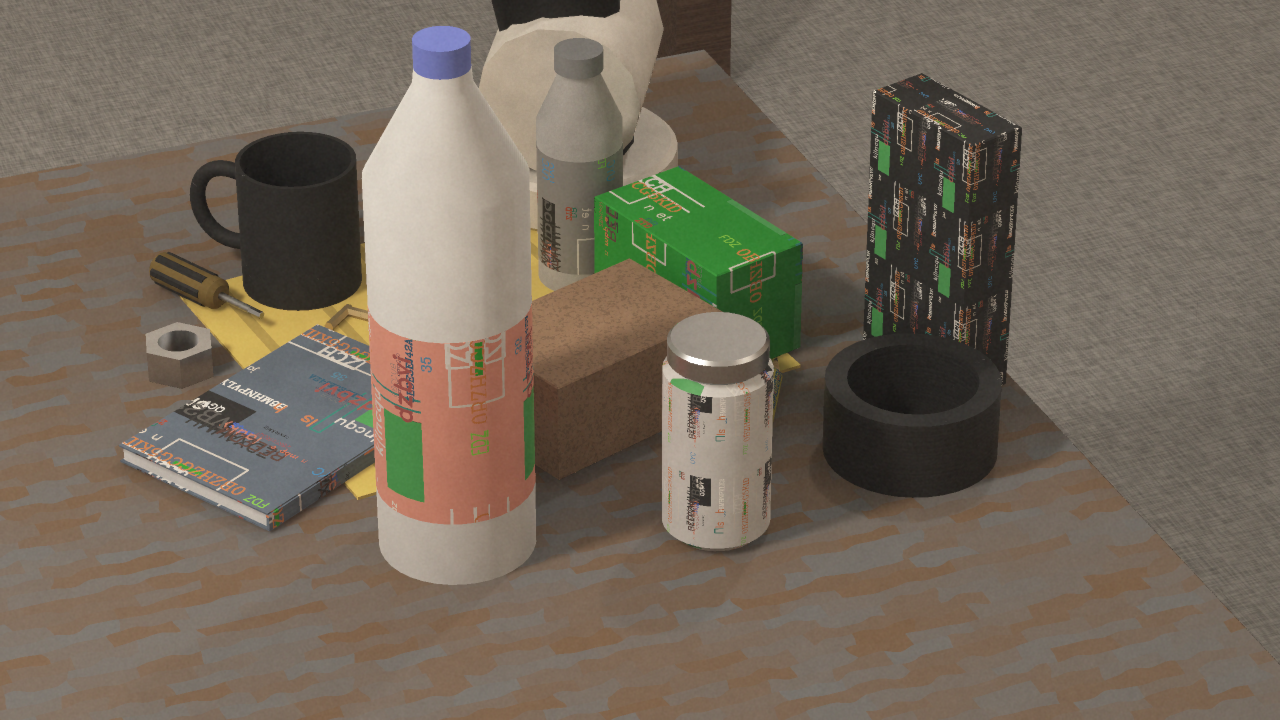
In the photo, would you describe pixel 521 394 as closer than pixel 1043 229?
Yes

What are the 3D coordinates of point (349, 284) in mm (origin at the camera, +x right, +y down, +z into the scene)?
(-180, -47, 2189)

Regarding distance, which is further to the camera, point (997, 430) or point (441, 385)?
point (997, 430)

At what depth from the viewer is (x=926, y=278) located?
2.074 meters

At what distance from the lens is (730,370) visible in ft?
6.217

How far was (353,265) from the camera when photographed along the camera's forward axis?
86.12 inches

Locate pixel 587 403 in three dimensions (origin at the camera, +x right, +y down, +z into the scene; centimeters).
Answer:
(-3.0, 2.5, 200.6)

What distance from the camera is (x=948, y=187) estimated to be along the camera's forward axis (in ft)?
6.656

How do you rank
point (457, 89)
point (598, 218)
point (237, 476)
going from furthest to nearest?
point (598, 218)
point (237, 476)
point (457, 89)

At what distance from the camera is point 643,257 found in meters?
2.127

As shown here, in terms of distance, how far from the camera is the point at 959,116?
2029 mm

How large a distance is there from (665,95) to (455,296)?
622 mm

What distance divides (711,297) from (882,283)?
108mm

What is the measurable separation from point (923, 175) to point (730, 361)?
0.715ft

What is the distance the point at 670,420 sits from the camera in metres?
1.925

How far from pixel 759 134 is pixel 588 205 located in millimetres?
253

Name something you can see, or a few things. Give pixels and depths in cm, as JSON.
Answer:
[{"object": "jar", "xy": [717, 431], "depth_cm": 191.2}, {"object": "box", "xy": [705, 249], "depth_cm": 209.5}]

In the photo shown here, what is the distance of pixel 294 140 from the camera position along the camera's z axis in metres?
2.197
